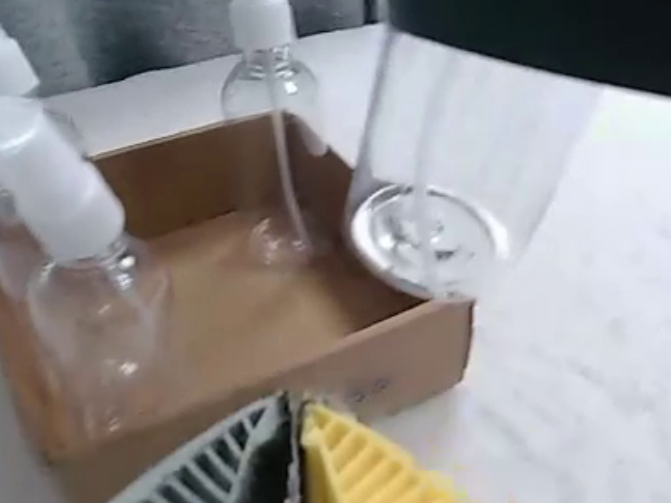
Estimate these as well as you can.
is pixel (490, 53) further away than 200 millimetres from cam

no

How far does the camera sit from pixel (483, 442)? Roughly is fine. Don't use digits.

two hundred eighty millimetres

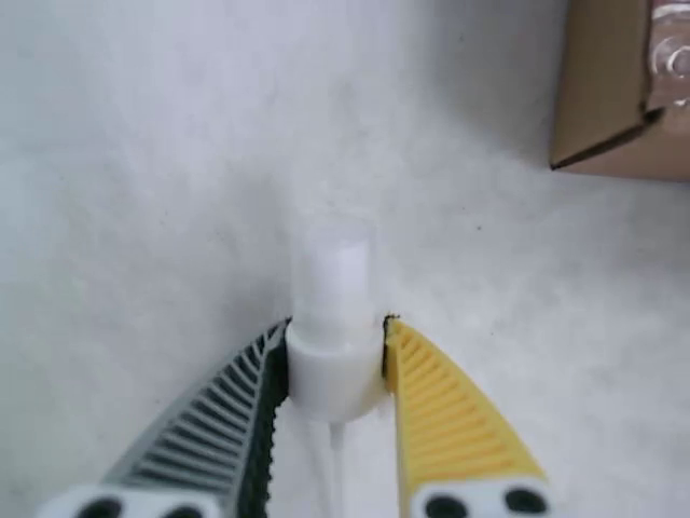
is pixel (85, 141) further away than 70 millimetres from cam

yes

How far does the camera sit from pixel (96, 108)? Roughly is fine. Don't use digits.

one hundred seventy-six millimetres

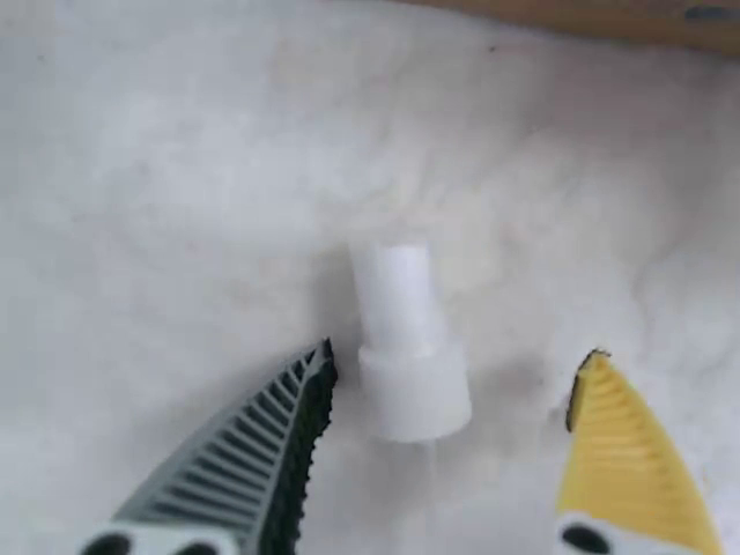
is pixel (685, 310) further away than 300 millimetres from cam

no

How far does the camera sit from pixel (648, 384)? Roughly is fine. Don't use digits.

one hundred thirty-seven millimetres

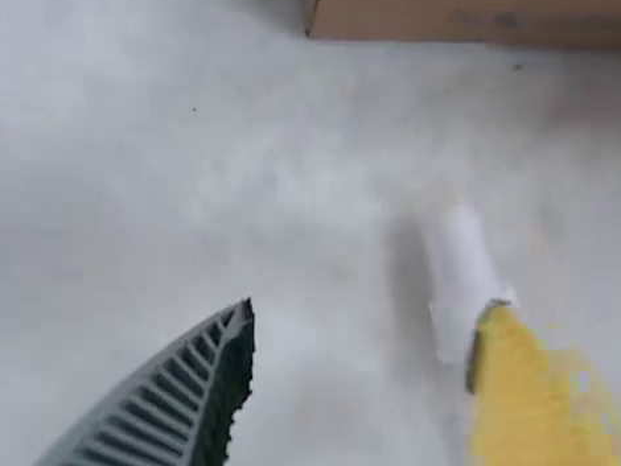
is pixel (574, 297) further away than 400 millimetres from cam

no

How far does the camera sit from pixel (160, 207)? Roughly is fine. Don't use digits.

one hundred sixty millimetres

